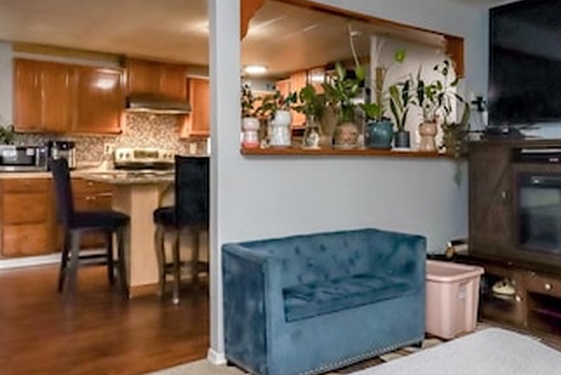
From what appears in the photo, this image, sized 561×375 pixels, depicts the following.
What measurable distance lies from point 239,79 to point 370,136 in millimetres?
1173

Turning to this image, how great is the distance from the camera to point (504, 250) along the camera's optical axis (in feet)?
12.0

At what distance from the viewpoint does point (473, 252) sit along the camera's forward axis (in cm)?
385

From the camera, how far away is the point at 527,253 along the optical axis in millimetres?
3521

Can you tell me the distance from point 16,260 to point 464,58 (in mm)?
4956

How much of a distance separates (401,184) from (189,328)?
5.89ft

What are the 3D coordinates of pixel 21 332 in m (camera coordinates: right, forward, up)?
(-1.66, 3.68, -0.93)

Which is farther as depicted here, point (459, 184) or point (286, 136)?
point (459, 184)

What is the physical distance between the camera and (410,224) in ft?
12.8

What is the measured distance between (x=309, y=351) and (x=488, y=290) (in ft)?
5.51

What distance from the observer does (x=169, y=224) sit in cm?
446

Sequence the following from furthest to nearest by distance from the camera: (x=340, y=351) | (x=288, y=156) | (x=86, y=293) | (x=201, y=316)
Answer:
(x=86, y=293), (x=201, y=316), (x=288, y=156), (x=340, y=351)

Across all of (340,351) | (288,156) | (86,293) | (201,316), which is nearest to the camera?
(340,351)

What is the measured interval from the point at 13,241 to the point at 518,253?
5.00 meters

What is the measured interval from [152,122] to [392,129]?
13.7 ft

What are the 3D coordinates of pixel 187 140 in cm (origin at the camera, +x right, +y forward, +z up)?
(-124, 741, 65)

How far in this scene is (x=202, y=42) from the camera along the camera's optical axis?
18.9 feet

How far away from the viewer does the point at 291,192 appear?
330 centimetres

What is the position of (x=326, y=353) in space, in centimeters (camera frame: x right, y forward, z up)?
(25, 272, -84)

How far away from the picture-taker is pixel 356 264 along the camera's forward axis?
131 inches

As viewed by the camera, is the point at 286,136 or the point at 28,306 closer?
the point at 286,136

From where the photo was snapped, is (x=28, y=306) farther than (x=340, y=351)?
Yes

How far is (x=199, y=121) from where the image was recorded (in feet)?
23.6
